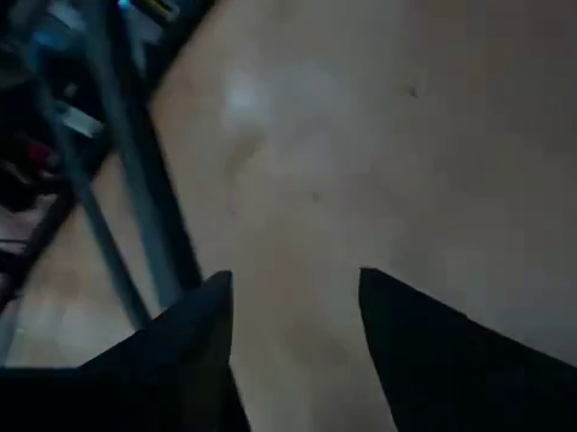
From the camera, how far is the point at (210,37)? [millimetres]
I'd estimate 470 mm.
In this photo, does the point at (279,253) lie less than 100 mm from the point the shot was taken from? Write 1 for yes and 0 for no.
0
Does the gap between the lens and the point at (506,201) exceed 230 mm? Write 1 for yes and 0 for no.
0
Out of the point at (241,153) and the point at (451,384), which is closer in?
The closer one is the point at (451,384).
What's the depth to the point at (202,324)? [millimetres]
Maybe 70 mm.
